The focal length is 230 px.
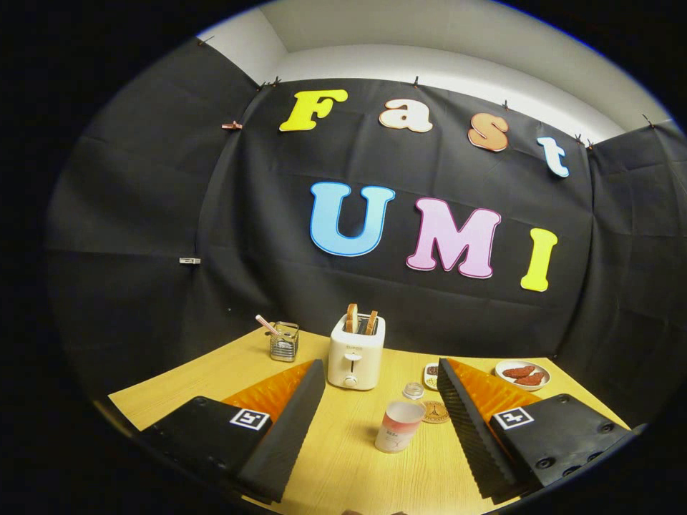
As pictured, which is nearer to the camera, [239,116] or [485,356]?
[485,356]

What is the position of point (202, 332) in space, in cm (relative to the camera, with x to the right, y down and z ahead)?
(-64.7, 35.9, 85.5)

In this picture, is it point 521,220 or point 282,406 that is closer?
point 282,406

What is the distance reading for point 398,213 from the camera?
815mm

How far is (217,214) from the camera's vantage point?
0.90 m

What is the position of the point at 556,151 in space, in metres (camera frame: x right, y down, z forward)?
(1.096, -0.704, 0.734)

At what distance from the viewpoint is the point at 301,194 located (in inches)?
34.17

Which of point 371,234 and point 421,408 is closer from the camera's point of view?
point 421,408

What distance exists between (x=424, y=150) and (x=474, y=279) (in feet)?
2.05

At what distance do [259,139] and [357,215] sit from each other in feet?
2.10

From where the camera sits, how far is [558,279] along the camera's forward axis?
2.358 ft

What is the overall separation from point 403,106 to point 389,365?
120.6 centimetres

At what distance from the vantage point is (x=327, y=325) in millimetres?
835

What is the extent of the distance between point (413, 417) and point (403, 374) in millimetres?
360

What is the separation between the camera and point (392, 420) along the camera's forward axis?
0.23 meters

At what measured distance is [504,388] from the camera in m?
0.08

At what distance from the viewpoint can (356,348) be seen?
44.7 centimetres
